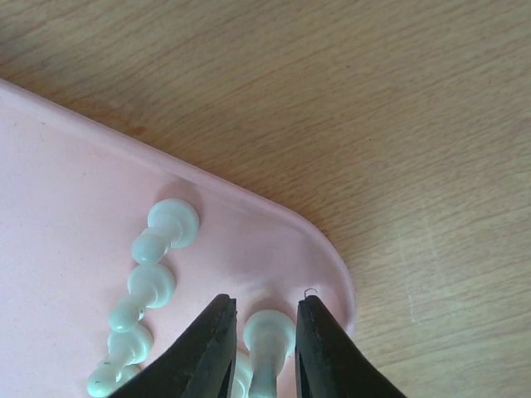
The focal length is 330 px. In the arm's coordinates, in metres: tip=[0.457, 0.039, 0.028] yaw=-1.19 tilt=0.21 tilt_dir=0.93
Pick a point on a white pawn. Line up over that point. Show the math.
White pawn: pixel (172, 228)
Going straight down, the gripper lands at: (274, 291)
Error right in the image ≈ -0.029 m
Error up in the image ≈ 0.025 m
Image right, in the arm's axes = (cos(yaw), sin(yaw)) = (cos(-1.19), sin(-1.19)) = (0.372, -0.928)
Image up, in the arm's axes = (-sin(yaw), cos(yaw)) = (0.928, 0.372)
Move = error right * image right + error up * image up = -0.029 * (0.372, -0.928) + 0.025 * (0.928, 0.372) = (0.012, 0.036) m
Goal = tip + move = (0.457, 0.039) + (0.012, 0.036) = (0.469, 0.075) m
Length of the move = sqrt(0.012^2 + 0.036^2) = 0.038 m
Lined up before the move (within 0.02 m)? 0.038 >= 0.02, so no
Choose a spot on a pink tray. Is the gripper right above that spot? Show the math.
Pink tray: pixel (81, 184)
Going straight down, the gripper lands at: (274, 291)
Error right in the image ≈ -0.063 m
Error up in the image ≈ 0.035 m
Image right, in the arm's axes = (cos(yaw), sin(yaw)) = (cos(-1.19), sin(-1.19)) = (0.372, -0.928)
Image up, in the arm's axes = (-sin(yaw), cos(yaw)) = (0.928, 0.372)
Move = error right * image right + error up * image up = -0.063 * (0.372, -0.928) + 0.035 * (0.928, 0.372) = (0.009, 0.071) m
Goal = tip + move = (0.457, 0.039) + (0.009, 0.071) = (0.466, 0.110) m
Length of the move = sqrt(0.009^2 + 0.071^2) = 0.072 m
Lined up (within 0.02 m)? 0.072 >= 0.02, so no
